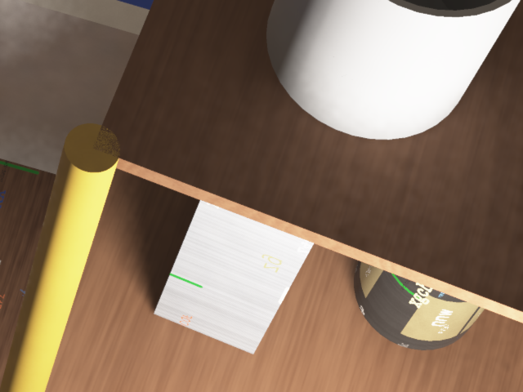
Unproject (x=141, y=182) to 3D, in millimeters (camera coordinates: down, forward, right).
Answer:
(-7, 1051, -65)

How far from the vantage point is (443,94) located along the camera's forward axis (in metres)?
0.753

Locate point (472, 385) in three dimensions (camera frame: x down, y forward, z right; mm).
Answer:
(101, 1038, 113)

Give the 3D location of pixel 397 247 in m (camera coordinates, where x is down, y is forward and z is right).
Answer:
(0.020, 0.753, 0.053)

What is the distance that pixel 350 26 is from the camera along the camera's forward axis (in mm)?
716

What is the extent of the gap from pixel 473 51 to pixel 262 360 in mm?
331

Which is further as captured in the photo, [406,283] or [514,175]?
[406,283]

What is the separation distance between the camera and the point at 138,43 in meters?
0.771

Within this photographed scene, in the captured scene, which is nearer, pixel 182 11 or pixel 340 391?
pixel 182 11

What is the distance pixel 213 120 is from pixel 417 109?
0.261ft

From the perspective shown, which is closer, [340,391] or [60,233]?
[60,233]

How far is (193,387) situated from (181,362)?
1.5cm

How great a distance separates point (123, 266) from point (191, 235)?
102 mm

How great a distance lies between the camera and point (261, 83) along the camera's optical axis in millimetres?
774

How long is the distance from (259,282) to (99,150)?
0.731 ft

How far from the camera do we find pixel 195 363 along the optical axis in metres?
1.009

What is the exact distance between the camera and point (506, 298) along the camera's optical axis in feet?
2.471

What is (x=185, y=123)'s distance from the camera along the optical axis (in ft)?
2.488

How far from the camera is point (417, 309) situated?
0.994 metres

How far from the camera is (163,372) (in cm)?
100.3

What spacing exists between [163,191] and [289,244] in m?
0.158
